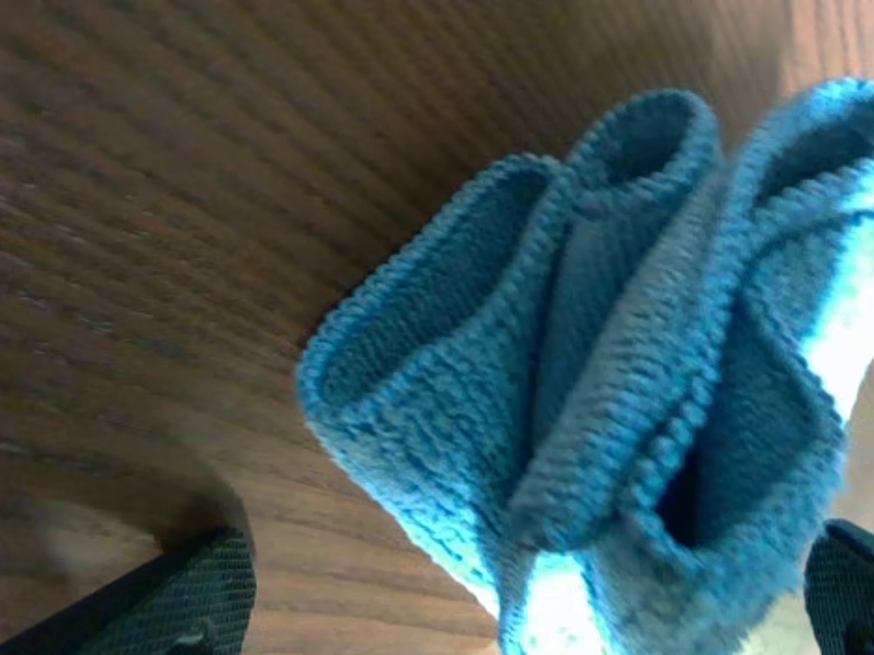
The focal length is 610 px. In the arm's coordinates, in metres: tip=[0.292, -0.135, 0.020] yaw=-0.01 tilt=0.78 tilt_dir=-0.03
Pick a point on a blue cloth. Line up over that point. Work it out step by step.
Blue cloth: at (539, 349)
Where the gripper would land: (511, 552)
Offset right in the image ≈ 0.014 m
Offset up in the image ≈ 0.028 m
Image right, in the arm's axes = (cos(yaw), sin(yaw)) = (cos(-0.01), sin(-0.01)) = (1.000, -0.010)
Image up, in the arm's axes = (-sin(yaw), cos(yaw)) = (0.010, 1.000)
Move = offset right × image right + offset up × image up = 0.014 × (1.000, -0.010) + 0.028 × (0.010, 1.000) = (0.014, 0.028) m
New position = tip + move = (0.292, -0.135) + (0.014, 0.028) = (0.306, -0.107) m
Length of the move = √(0.014² + 0.028²) = 0.031 m
Lined up before moving (within 0.02 m)? 0.031 ≥ 0.02, so no
